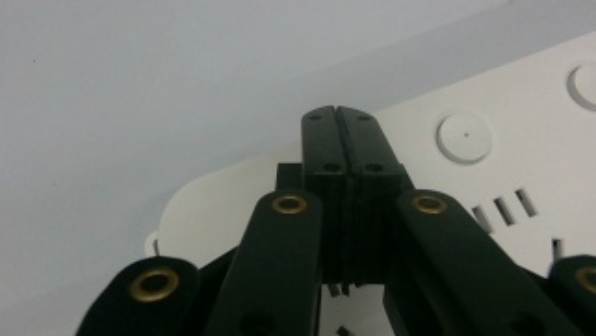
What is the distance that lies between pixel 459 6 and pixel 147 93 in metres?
0.133

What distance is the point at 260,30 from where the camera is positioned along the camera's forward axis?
16.9cm

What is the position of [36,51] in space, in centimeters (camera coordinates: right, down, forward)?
(-11.3, -5.0, 17.4)

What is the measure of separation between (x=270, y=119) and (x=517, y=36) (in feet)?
0.344

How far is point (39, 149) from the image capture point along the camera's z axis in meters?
0.158

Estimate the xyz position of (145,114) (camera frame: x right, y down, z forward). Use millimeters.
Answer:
(-60, -21, 159)

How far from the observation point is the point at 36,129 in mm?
161

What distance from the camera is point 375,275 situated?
8.7 centimetres

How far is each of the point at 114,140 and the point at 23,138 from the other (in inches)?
1.47

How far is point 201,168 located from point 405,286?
3.76 inches

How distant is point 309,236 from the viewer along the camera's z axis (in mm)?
68

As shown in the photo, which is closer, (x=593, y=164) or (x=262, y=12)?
(x=593, y=164)

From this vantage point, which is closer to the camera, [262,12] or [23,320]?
[23,320]

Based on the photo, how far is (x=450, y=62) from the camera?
157mm

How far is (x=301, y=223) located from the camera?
0.071 meters

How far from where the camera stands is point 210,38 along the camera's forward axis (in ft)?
0.555

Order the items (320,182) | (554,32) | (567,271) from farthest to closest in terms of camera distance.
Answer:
(554,32), (320,182), (567,271)

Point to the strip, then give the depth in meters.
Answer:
(507,180), 0.107 meters
